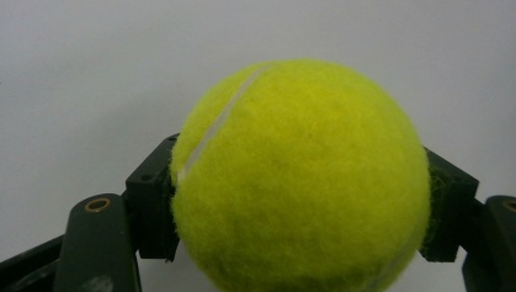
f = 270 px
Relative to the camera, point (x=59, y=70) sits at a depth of 0.134 m.
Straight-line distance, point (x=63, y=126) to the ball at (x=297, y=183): 0.123 m.
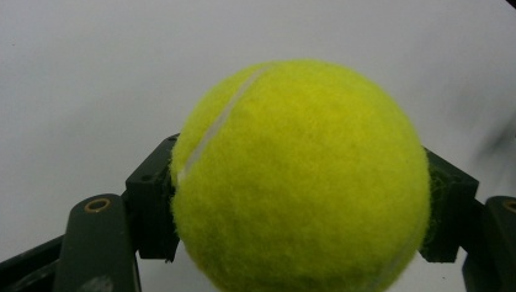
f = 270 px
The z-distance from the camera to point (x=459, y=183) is 0.072 m.
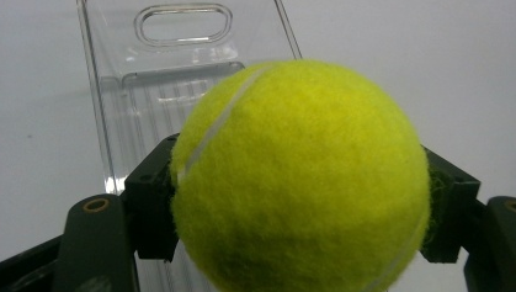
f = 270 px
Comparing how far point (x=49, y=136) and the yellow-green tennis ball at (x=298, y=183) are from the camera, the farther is point (x=49, y=136).
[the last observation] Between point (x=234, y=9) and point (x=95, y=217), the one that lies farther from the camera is point (x=234, y=9).
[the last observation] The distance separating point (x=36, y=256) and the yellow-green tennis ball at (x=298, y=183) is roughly 0.064 m.
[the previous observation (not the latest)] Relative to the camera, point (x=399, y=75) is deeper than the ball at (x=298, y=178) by 0.185 m.
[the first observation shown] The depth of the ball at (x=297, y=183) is 0.058 m.
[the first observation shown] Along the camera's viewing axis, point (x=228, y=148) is 0.063 m out.
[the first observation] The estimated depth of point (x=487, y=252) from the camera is 0.066 m.
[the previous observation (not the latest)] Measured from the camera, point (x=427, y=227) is 0.077 m away.
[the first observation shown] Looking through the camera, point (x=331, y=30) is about 0.176 m away.
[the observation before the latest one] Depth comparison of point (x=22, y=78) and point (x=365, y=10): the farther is point (x=365, y=10).
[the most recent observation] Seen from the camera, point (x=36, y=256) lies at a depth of 0.062 m.
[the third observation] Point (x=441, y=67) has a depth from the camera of 0.279 m.
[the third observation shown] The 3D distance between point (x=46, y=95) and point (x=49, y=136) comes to 0.030 m.
